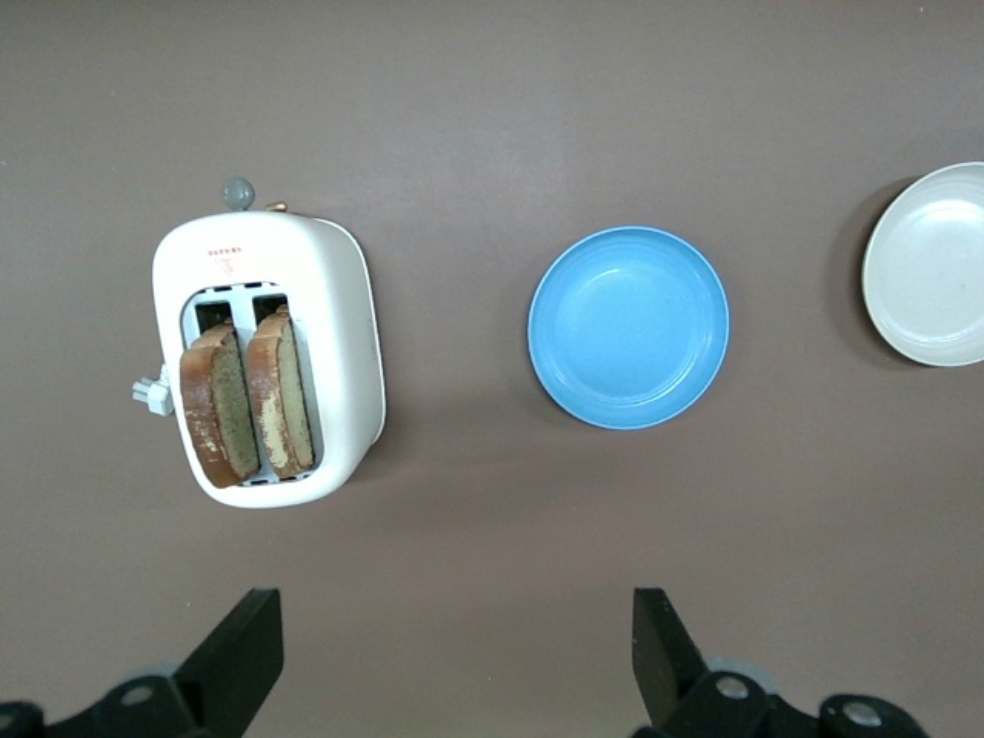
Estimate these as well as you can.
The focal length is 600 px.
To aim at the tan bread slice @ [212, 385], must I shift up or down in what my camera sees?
Up in the wrist-cam view.
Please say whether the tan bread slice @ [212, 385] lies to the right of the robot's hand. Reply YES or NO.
NO
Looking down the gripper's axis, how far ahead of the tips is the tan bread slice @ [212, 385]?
Around 22.1 centimeters to go.
